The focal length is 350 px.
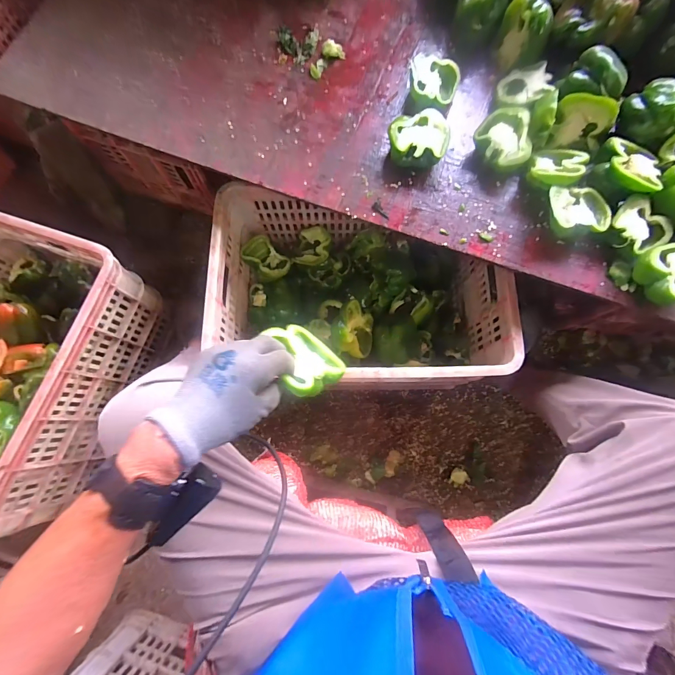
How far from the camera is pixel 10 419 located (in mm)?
646

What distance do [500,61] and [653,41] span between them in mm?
256

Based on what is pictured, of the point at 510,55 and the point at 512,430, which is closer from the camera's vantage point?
the point at 510,55

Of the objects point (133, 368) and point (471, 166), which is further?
point (133, 368)

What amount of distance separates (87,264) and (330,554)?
2.396 feet

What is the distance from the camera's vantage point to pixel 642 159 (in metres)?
0.520

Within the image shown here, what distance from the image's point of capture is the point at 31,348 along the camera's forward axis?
69.8 cm

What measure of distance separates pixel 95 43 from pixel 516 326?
900 millimetres

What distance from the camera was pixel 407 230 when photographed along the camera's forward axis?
0.539 m

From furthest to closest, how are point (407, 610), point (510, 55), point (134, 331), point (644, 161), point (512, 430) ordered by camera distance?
point (512, 430), point (134, 331), point (510, 55), point (644, 161), point (407, 610)

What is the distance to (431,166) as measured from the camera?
0.561 m

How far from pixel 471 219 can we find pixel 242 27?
570 mm

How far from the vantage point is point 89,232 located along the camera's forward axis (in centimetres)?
95.5

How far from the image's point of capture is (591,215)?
0.507m

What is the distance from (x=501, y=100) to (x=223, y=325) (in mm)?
608

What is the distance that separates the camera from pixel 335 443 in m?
0.793

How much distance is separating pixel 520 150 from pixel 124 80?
2.235 ft

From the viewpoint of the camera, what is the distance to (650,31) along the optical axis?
0.582 metres

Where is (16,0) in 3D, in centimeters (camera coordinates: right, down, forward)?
(-69.2, -72.7, 74.8)

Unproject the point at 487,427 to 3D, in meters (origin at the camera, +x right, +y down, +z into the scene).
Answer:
(0.346, 0.207, 0.799)

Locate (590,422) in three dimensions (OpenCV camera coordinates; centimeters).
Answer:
(37.4, 12.5, 51.2)

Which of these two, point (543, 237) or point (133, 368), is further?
point (133, 368)

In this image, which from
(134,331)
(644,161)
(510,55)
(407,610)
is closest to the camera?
(407,610)
